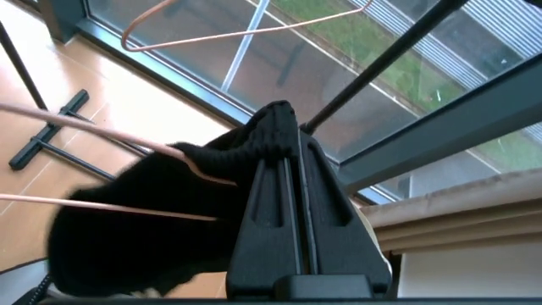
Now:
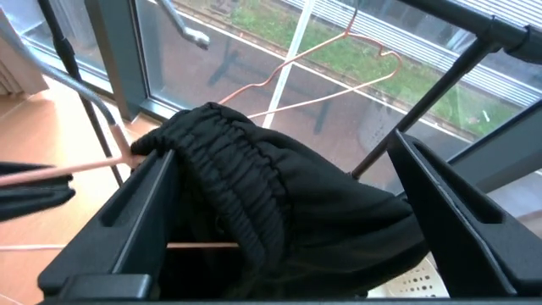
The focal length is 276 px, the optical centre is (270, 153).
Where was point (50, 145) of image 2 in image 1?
out of view
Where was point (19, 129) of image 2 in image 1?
out of view
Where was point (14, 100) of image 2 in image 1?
out of view
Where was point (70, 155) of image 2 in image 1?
out of view
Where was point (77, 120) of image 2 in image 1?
out of view
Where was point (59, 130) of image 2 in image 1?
out of view
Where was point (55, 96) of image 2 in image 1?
out of view
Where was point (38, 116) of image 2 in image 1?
out of view
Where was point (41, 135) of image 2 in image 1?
out of view
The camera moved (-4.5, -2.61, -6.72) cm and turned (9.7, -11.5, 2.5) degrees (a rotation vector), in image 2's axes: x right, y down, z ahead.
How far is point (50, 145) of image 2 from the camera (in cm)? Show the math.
Match in image 1: out of view, so can't triangulate
Estimated depth ≈ 123.0 cm
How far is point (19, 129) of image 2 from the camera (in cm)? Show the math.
Match in image 1: out of view, so can't triangulate
Estimated depth ≈ 123.5 cm
